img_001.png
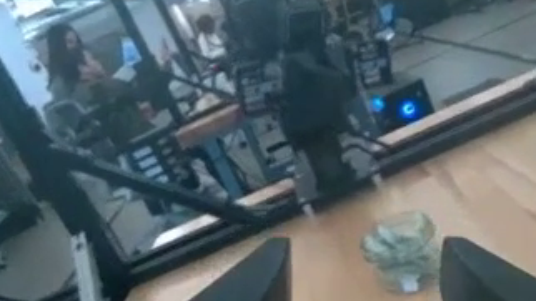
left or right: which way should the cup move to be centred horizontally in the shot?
left
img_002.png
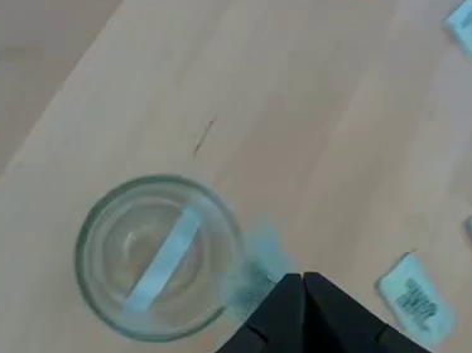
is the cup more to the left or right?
left
